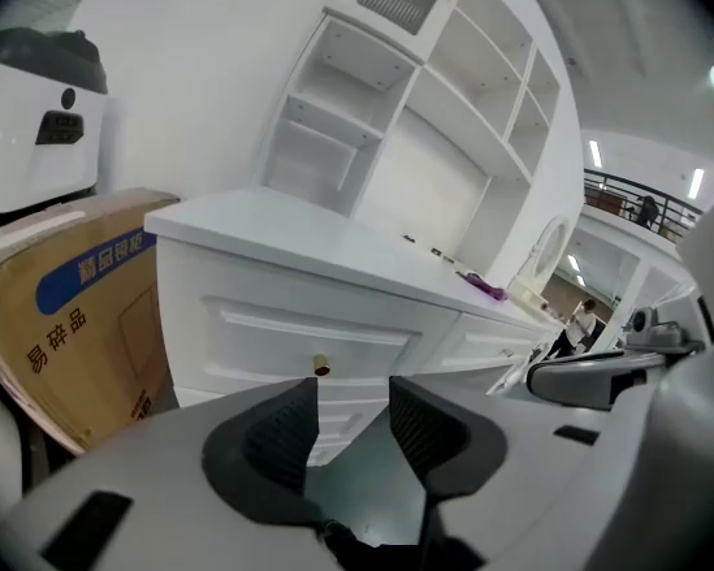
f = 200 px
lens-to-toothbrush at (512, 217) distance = Not in view
depth at the drawer at (306, 333) = 0.21 m
